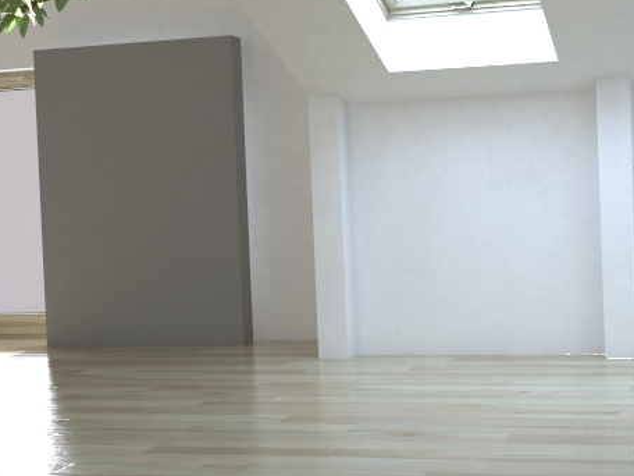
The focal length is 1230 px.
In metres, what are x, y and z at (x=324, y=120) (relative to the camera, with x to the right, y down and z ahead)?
(0.05, -0.76, 7.99)

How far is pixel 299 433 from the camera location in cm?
558

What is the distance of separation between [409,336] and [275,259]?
5.14 ft

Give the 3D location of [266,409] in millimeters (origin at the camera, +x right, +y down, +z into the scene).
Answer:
(-252, 863, 6241)

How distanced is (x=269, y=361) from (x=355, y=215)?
3.63 ft

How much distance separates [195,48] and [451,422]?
4.30 meters

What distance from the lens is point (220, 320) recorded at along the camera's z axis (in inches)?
356

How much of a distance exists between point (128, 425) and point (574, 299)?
3078 mm

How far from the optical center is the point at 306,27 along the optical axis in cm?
714

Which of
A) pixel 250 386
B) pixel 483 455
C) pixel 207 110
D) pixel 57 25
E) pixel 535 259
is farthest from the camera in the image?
pixel 57 25

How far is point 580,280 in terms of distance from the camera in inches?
302

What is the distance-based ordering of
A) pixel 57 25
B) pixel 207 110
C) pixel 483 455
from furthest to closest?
pixel 57 25, pixel 207 110, pixel 483 455

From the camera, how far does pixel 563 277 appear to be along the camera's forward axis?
770 cm

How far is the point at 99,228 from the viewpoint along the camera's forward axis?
30.6 ft

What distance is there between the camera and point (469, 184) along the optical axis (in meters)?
7.87

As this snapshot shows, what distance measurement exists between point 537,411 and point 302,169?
3.74m

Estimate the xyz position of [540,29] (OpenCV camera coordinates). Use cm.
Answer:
(133, -124, 729)

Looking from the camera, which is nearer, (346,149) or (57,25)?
(346,149)

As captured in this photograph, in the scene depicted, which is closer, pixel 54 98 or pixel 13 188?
pixel 54 98

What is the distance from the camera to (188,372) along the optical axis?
7.73m

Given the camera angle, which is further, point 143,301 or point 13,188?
point 13,188

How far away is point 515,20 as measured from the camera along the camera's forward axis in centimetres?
734

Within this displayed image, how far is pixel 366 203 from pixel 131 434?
2.86m
